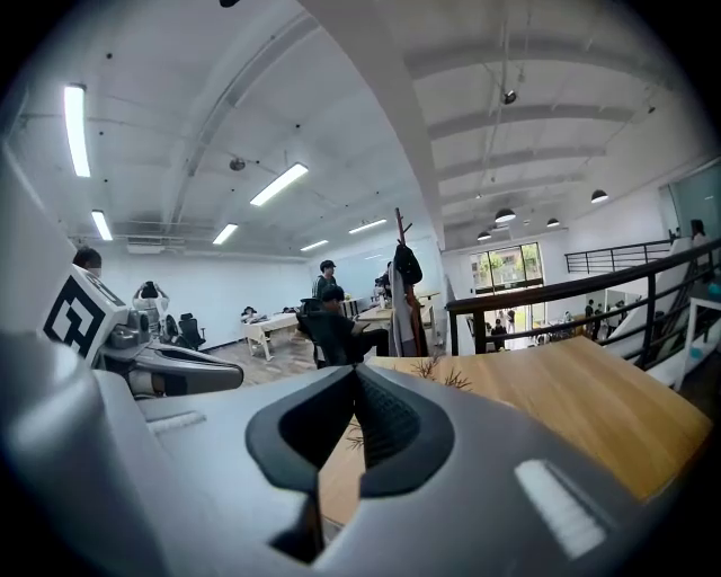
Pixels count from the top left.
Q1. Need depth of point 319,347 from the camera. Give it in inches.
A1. 67.3 in

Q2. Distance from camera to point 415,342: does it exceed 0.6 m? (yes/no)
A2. yes

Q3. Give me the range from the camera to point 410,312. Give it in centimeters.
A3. 122.9 cm

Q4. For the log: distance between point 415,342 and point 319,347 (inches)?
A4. 39.8 in

